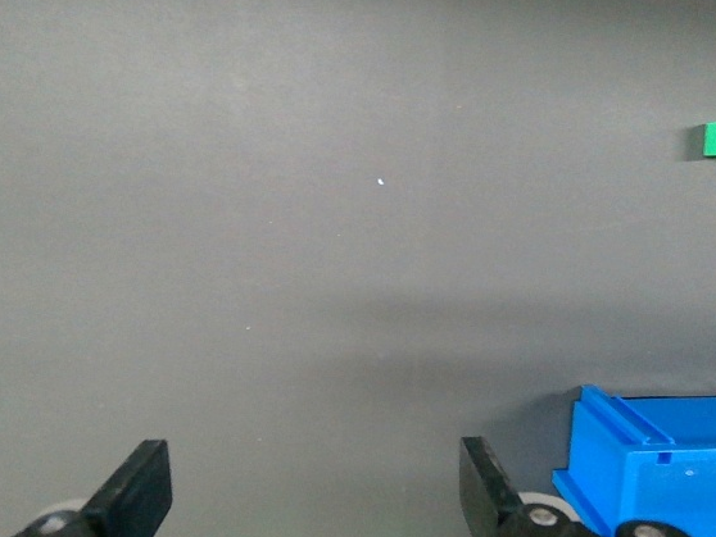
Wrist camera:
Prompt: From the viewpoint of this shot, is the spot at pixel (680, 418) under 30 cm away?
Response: no

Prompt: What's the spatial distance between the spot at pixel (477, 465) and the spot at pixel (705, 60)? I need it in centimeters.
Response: 60.3 cm

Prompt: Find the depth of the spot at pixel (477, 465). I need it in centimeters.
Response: 13.0 cm

